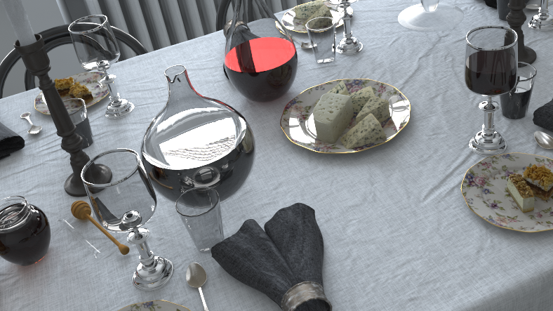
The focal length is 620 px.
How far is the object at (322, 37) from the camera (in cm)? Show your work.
Edges: (319, 16), (331, 62)
Actual span: about 10.6 cm
Span in the image = sqrt((331 - 319)^2 + (62 - 16)^2) = 48 px
Distance = focal length * actual span / span in the image = 620 * 10.6 / 48 = 136.9 cm
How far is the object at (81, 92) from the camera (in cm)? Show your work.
Edges: (70, 88), (93, 97)
Actual span: about 5.7 cm
Span in the image = sqrt((93 - 70)^2 + (97 - 88)^2) = 25 px
Distance = focal length * actual span / span in the image = 620 * 5.7 / 25 = 141.4 cm
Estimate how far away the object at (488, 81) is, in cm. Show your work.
Edges: (491, 25), (491, 154)
Actual span: about 21.3 cm
Span in the image = 154 - 25 = 129 px
Distance = focal length * actual span / span in the image = 620 * 21.3 / 129 = 102.4 cm
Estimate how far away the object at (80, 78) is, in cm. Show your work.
Edges: (36, 109), (105, 86)
Actual span: about 16.9 cm
Span in the image = sqrt((105 - 36)^2 + (109 - 86)^2) = 73 px
Distance = focal length * actual span / span in the image = 620 * 16.9 / 73 = 143.5 cm
